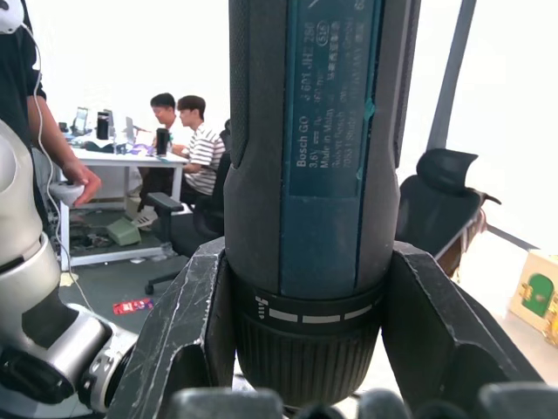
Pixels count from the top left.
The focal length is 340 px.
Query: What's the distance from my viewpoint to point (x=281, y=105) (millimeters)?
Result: 60
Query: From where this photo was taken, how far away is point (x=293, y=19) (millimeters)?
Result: 57
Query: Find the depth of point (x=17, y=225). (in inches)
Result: 9.0
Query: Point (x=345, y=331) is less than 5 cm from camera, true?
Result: No.
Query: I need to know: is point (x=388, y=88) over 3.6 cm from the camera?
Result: Yes.
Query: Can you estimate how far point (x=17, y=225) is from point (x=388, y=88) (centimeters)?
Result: 26.0
